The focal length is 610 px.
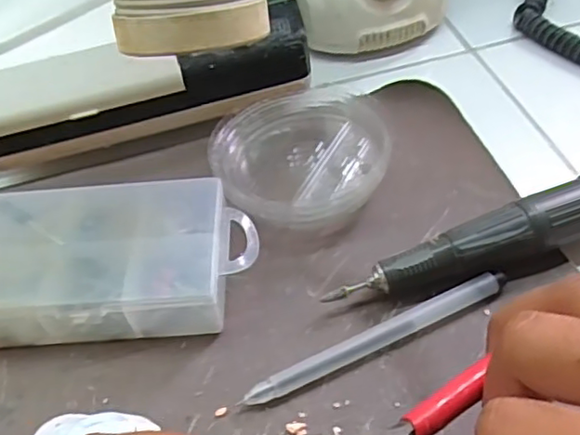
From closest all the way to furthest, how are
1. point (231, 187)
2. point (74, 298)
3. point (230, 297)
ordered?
point (74, 298) → point (230, 297) → point (231, 187)

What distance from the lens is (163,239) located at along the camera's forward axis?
0.285 metres

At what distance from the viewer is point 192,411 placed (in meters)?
0.258

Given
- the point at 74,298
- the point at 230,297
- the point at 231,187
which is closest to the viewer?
the point at 74,298

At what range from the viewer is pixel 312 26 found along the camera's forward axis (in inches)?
15.52

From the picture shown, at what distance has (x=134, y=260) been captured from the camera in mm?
275

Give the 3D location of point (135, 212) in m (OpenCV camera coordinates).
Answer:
(-0.075, -0.002, 0.297)

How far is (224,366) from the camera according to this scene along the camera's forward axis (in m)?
0.271

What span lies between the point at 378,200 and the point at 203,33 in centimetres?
13.6

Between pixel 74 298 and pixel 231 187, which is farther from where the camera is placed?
pixel 231 187

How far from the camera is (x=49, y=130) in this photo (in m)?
0.333

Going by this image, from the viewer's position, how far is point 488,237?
0.275m

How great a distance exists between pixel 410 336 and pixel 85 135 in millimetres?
204

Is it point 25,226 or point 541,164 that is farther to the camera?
point 541,164

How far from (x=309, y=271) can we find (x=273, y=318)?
3.1 cm

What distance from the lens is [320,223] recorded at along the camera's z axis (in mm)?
314

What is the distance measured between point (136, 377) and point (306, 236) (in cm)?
10.5

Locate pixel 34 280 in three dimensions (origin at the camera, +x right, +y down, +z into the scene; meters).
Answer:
(-0.113, 0.028, 0.272)

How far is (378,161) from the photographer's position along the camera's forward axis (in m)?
0.321

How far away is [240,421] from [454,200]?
15.7 cm

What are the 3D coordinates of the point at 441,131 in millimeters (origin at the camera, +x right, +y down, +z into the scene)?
(87, -49, 351)

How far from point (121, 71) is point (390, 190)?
6.12 inches

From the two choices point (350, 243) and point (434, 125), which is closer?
point (350, 243)
